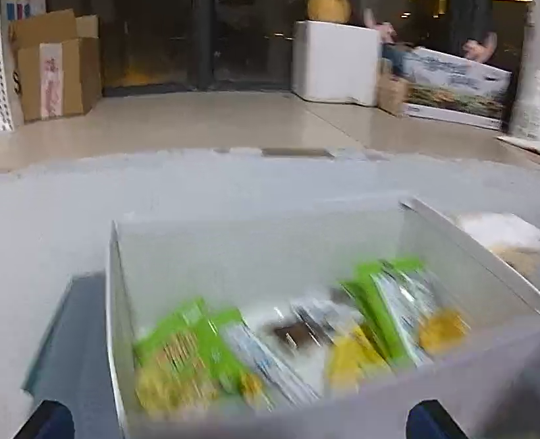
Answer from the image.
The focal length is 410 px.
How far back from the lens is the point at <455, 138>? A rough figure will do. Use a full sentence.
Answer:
In camera coordinates, the point at <455, 138> has a depth of 0.69 m.
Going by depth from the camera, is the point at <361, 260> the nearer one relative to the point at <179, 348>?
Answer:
Nope
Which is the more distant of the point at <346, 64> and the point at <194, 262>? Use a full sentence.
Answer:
Depth comparison of the point at <346, 64> and the point at <194, 262>: the farther is the point at <346, 64>.
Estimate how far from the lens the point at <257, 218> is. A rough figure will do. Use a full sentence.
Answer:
The distance from the camera to the point at <257, 218> comes out to 0.35 m.
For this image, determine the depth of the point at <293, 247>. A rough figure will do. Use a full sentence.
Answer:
The photo places the point at <293, 247> at a depth of 0.37 m.
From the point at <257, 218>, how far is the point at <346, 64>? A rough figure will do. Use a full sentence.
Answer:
The point at <346, 64> lies at a distance from the point at <257, 218> of about 0.61 m.
